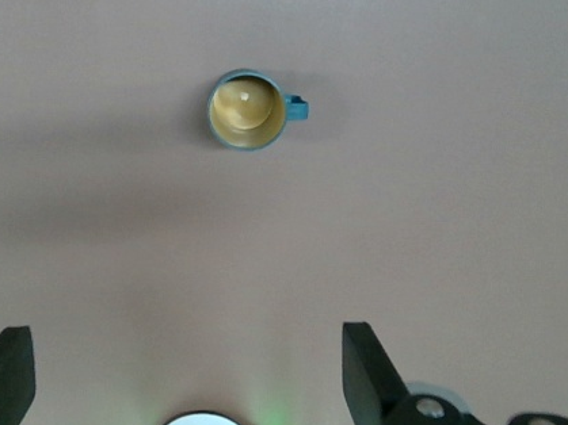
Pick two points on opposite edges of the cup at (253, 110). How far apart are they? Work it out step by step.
Actual span ≈ 9.2 cm
Edges: (229, 147), (273, 82)
Apparent span = √((273 - 229)² + (147 - 82)²) = 78 px
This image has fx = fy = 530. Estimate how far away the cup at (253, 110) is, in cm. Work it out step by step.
Depth = focal length · actual span / apparent span = 530 · 9.2 / 78 = 62.5 cm
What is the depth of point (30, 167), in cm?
65.7
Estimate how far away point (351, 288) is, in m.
0.683
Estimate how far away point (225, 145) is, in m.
0.645
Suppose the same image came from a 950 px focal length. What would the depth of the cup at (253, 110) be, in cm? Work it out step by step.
Depth = focal length · actual span / apparent span = 950 · 9.2 / 78 = 112.1 cm
